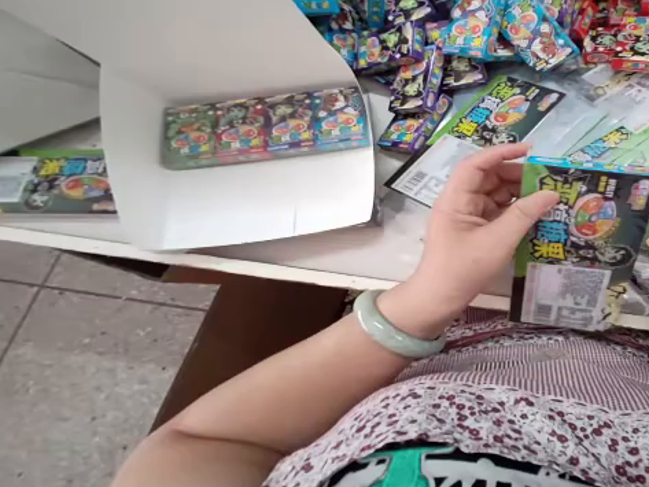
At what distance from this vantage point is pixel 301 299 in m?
0.690

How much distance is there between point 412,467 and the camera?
0.620 feet

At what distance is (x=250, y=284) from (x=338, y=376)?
0.429m

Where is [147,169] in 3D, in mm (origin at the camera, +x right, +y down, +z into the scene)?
(-145, -91, 507)

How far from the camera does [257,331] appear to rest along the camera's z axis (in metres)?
0.711

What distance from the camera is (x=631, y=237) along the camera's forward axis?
0.236 meters

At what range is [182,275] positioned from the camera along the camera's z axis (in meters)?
0.798

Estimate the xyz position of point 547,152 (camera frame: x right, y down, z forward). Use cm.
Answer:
(16.9, -9.8, 32.9)

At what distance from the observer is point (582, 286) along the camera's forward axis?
28.2 centimetres

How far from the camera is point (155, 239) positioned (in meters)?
0.501

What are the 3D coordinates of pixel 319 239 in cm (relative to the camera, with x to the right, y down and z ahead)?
(-0.3, -0.5, 45.3)

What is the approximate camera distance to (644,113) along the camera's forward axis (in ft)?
0.974

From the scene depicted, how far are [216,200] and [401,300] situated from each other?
27.2 centimetres

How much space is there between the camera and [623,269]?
25.5 centimetres
